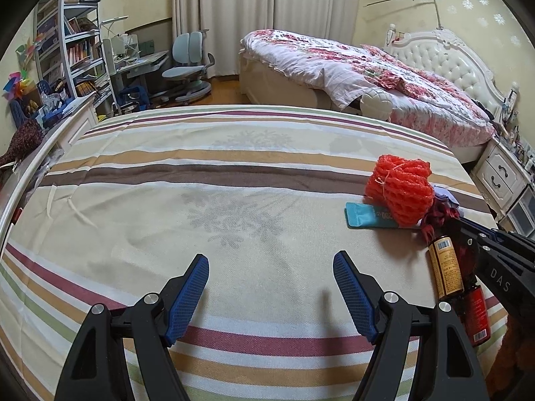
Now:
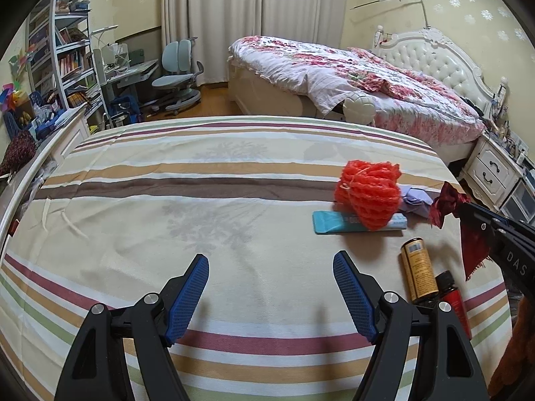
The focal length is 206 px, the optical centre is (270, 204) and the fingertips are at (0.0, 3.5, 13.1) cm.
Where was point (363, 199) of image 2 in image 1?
[400, 196]
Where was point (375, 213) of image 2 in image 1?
[410, 210]
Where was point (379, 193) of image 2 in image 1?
[416, 191]
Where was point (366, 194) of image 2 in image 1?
[404, 190]
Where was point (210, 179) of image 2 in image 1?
[234, 167]
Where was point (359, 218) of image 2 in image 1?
[391, 214]
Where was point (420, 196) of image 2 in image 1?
[445, 194]
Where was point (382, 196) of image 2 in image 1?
[419, 194]
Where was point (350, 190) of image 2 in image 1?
[385, 185]
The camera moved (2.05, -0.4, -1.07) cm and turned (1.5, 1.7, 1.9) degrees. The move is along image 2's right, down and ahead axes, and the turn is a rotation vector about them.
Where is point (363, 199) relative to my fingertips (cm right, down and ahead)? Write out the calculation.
Same point in image 1: (400, 196)
Lens distortion: too large to triangulate
Estimated depth ≈ 14.9 cm
Right of the camera ≈ 7.3 cm
Down from the camera ≈ -0.4 cm
From the fingertips = (right, down, depth) - fingertips = (7.3, -0.4, 14.9) - (0.0, 3.5, 13.1) = (7.3, -3.9, 1.8) cm
Would closing now pinch that exact spot? no
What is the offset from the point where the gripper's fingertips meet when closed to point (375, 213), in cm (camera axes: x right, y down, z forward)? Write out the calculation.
Same point in image 1: (410, 210)
Lens distortion: too large to triangulate
Estimated depth ≈ 14.7 cm
Right of the camera ≈ 8.3 cm
Down from the camera ≈ 0.7 cm
From the fingertips = (right, down, depth) - fingertips = (8.3, 0.7, 14.7) - (0.0, 3.5, 13.1) = (8.3, -2.8, 1.6) cm
Would closing now pinch that exact spot? no
